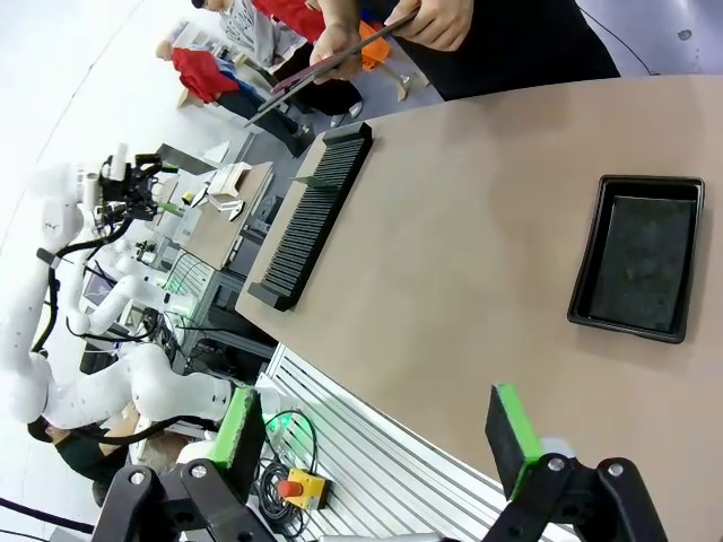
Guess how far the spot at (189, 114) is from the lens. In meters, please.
About 4.439 m.
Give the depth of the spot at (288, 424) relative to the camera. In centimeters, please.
About 98.4 cm.
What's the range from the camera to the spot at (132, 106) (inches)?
About 155.3 in.
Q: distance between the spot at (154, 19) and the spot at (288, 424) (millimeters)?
About 5083 mm.
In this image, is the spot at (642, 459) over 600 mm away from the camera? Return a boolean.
False
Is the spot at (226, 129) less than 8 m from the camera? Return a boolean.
True
